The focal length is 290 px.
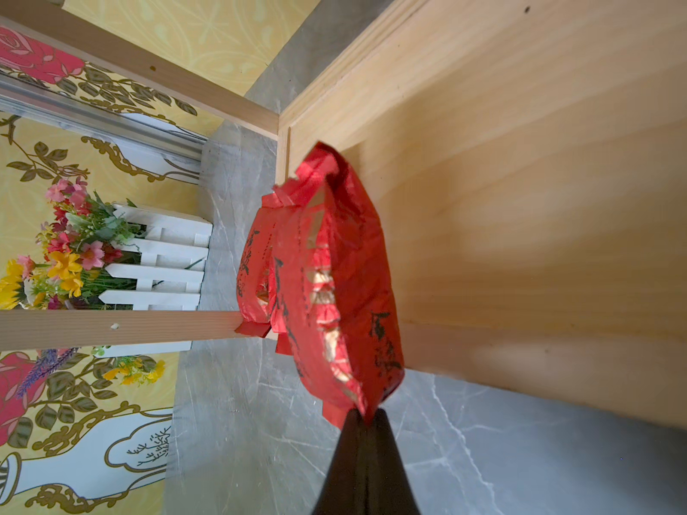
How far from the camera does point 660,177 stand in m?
0.07

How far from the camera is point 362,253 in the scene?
0.09 m

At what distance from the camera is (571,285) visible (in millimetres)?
87

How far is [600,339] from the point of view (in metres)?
0.08

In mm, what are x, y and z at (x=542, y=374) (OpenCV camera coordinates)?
(63, 34, 87)

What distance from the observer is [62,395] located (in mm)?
500

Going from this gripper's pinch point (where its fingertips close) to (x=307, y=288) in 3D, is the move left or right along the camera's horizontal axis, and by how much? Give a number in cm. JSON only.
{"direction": "left", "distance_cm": 1.7}

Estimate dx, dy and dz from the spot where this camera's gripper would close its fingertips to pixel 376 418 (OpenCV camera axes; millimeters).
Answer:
(4, -6, -9)

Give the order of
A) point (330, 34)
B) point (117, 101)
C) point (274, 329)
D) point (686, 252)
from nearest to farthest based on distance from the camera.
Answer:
point (686, 252), point (274, 329), point (330, 34), point (117, 101)

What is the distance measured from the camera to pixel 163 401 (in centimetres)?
58.1

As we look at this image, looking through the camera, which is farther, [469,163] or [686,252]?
[469,163]

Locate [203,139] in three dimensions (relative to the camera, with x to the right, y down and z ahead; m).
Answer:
(-0.289, -0.229, 0.624)

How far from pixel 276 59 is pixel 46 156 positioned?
0.45 meters

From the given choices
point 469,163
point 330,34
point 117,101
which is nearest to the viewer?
point 469,163

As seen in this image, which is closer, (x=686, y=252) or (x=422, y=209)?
(x=686, y=252)

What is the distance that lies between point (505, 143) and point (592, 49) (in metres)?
0.04

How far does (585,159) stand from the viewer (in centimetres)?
8.8

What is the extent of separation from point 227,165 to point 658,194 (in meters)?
0.48

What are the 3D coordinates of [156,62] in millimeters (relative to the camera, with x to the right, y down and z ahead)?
(-130, -127, 211)

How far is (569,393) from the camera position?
0.08m

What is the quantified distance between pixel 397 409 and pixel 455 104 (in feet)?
0.48

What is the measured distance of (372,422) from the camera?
84 mm

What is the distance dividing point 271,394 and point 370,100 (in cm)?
24.0

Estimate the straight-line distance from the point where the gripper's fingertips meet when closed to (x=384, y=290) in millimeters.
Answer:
41

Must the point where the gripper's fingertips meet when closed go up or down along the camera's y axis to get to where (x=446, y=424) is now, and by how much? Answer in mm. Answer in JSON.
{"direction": "down", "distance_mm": 23}

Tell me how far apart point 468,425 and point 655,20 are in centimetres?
14.7

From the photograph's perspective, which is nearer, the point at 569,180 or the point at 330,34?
the point at 569,180
